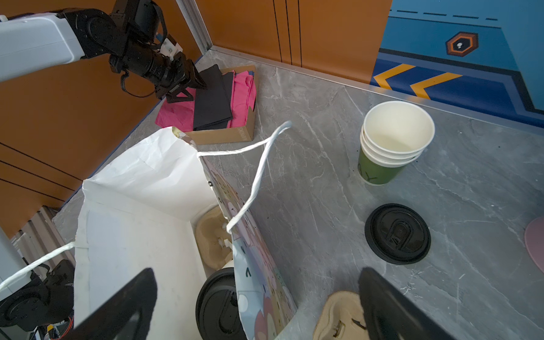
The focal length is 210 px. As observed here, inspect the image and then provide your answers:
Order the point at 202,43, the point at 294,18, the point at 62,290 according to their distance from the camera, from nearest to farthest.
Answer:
the point at 62,290 → the point at 294,18 → the point at 202,43

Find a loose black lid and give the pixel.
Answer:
[397, 234]

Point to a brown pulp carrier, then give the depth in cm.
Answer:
[215,237], 41.4 cm

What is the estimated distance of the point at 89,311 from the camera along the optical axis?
0.161 m

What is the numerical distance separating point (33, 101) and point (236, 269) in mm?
671

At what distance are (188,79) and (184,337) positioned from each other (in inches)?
17.29

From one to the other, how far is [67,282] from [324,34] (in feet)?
2.671

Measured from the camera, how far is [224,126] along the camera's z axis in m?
0.512

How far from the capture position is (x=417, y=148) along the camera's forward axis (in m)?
0.307

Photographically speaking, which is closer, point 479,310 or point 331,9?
point 479,310

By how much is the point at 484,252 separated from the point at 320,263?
249 millimetres

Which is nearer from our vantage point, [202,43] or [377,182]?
[377,182]

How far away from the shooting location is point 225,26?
26.35 inches

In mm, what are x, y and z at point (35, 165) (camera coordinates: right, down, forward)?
(-635, -11, 505)

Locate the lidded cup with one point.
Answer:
[221,307]

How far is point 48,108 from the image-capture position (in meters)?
0.480

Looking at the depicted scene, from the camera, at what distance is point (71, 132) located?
0.541 meters

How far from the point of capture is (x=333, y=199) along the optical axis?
16.75 inches

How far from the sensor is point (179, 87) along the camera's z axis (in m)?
0.450

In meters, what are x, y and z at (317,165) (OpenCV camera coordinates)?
(0.097, -0.011, 0.464)
